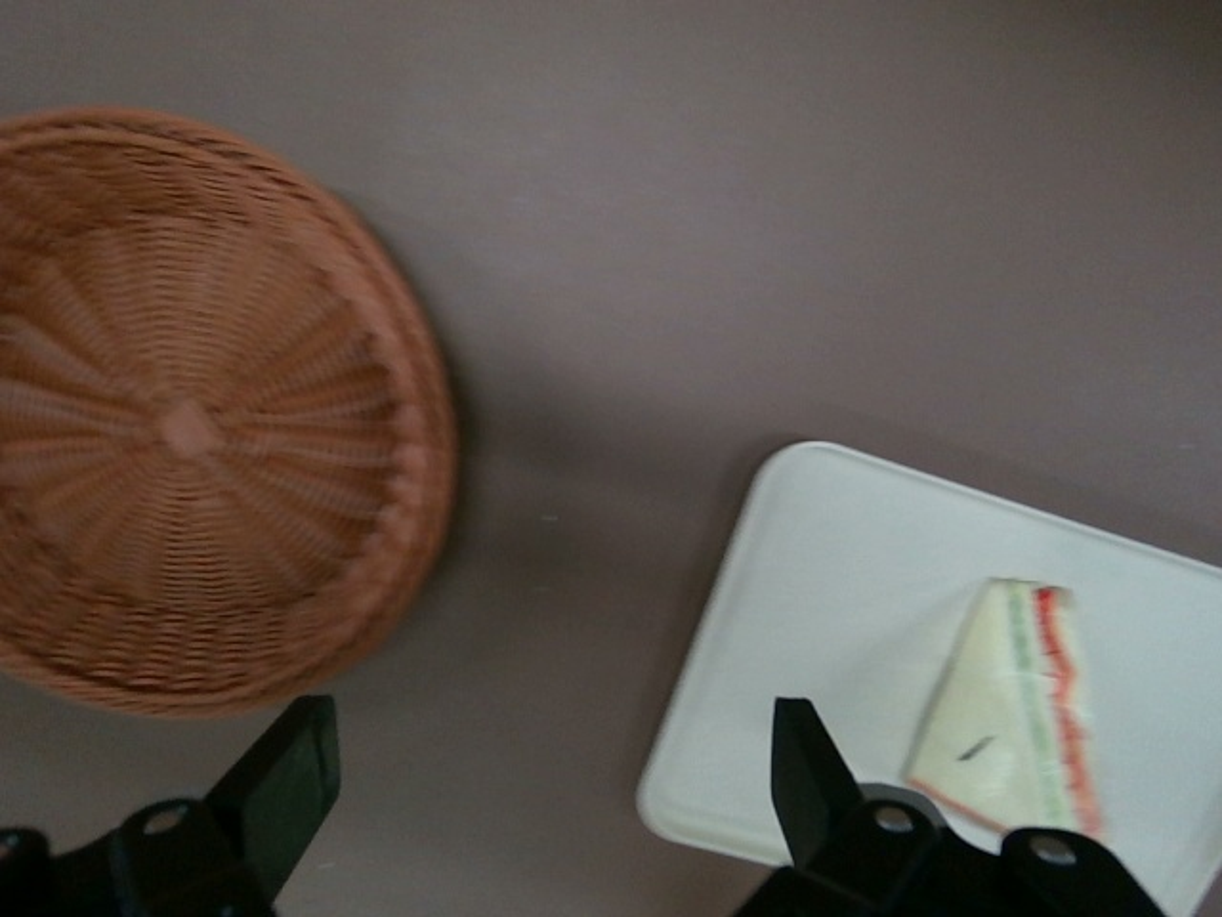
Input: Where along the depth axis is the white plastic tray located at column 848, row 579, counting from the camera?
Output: 43.2 centimetres
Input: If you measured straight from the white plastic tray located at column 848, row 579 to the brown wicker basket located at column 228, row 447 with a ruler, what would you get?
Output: 35.2 centimetres
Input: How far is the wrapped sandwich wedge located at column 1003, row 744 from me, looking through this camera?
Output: 39.6 centimetres
